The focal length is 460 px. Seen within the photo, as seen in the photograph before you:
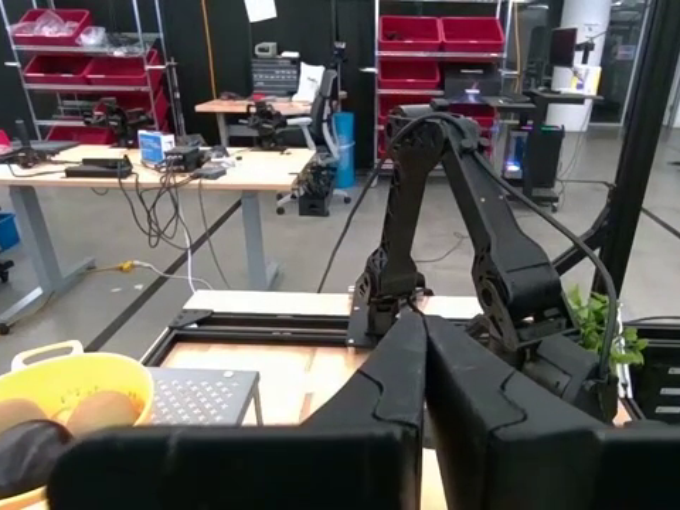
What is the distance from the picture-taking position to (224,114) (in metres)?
4.582

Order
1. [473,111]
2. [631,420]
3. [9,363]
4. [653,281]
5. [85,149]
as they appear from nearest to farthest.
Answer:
1. [631,420]
2. [9,363]
3. [85,149]
4. [653,281]
5. [473,111]

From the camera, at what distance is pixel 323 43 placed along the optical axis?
14.943 feet

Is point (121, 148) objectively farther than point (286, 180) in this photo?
Yes

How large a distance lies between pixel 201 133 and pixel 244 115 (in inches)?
26.93

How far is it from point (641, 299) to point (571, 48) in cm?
213.6

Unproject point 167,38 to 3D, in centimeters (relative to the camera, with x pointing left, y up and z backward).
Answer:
(169.0, 213.9, -470.2)

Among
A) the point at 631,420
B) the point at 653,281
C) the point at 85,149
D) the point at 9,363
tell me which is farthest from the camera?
the point at 653,281

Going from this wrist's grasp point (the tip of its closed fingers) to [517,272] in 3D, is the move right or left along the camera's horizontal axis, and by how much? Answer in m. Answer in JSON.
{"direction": "right", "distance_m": 0.147}

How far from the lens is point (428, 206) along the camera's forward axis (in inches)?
163.12

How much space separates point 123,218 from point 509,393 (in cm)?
414.6

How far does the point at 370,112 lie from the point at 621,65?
2.748m

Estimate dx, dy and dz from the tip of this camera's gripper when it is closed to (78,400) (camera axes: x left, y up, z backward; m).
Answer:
(0.251, -0.109, -0.318)

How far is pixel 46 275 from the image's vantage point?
8.875 feet

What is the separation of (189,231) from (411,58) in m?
2.580

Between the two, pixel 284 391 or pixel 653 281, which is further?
pixel 653 281

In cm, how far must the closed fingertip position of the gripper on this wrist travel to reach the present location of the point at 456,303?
83.4

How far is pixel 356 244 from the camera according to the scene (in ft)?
11.053

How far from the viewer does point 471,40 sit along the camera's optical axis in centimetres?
420.2

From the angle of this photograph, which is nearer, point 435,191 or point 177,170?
point 177,170

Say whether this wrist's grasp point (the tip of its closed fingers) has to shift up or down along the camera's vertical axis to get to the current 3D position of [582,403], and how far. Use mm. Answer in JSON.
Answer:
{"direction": "down", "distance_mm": 102}

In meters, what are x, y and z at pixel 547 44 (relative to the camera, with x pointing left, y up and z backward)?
(-1.850, 1.877, -3.926)

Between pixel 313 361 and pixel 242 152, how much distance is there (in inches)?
79.21

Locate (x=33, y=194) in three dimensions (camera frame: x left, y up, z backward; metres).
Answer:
(1.615, 0.318, -2.570)

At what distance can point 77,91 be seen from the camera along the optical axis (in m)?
4.603

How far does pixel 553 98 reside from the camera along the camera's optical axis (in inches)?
138.71

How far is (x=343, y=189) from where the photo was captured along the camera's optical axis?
14.505 ft
